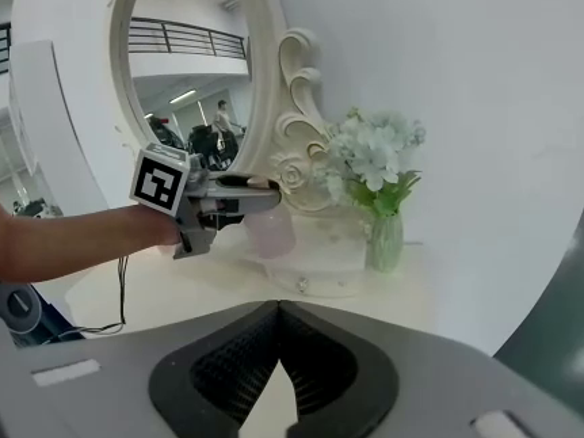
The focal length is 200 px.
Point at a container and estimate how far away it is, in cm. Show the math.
Pixel: (271, 232)
Opposite edges: (251, 241), (293, 226)
Apparent span = sqrt((293 - 251)^2 + (241 - 226)^2) = 45 px
Actual span: about 6.8 cm
Distance = focal length * actual span / apparent span = 200 * 6.8 / 45 = 30.2 cm
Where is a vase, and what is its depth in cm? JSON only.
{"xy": [385, 240], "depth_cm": 30.9}
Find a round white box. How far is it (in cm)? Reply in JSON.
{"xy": [324, 259], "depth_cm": 32.5}
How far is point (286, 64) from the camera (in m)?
0.29
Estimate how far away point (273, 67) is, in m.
0.29
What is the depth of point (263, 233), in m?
0.29
